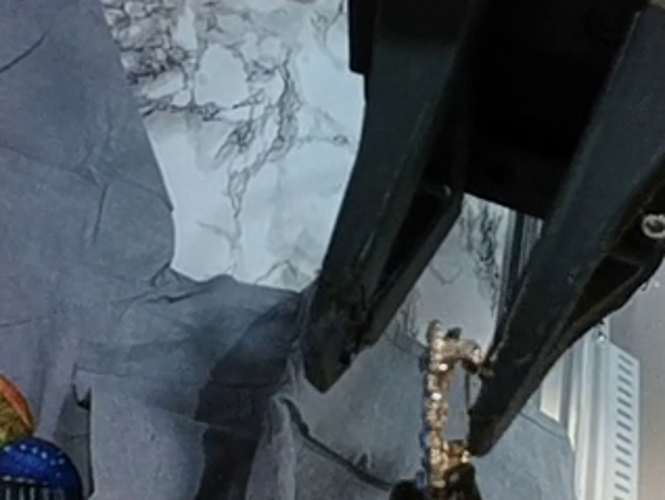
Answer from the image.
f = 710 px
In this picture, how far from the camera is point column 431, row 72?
About 0.112 metres.
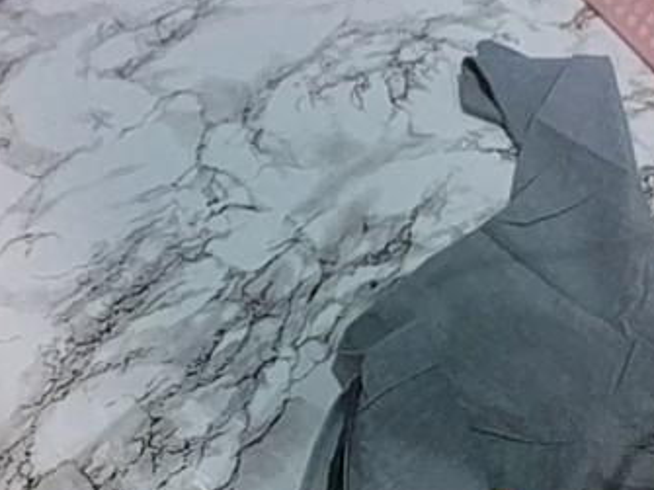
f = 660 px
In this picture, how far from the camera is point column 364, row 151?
About 0.401 metres.
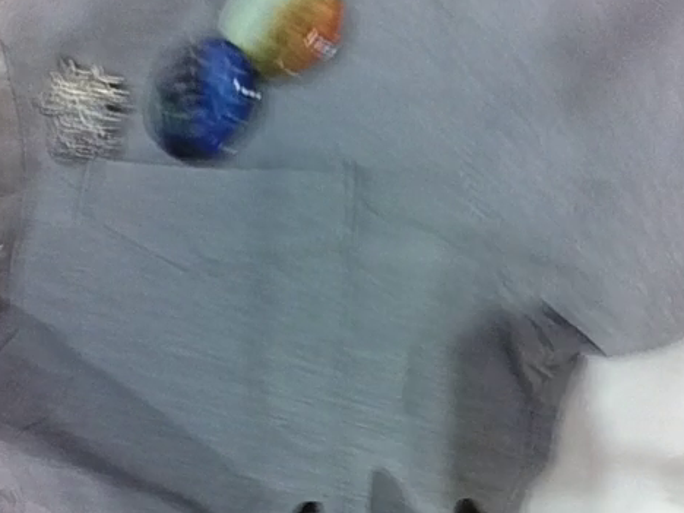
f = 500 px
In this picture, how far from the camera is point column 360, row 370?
About 0.136 metres.
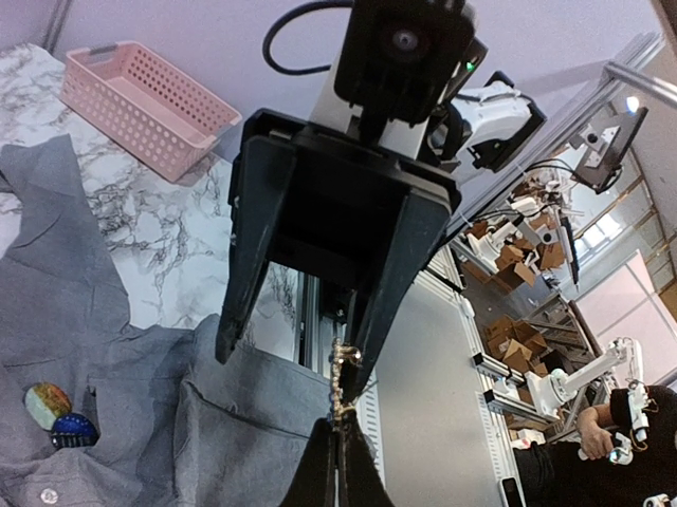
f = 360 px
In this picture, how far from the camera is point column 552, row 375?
About 0.880 metres.
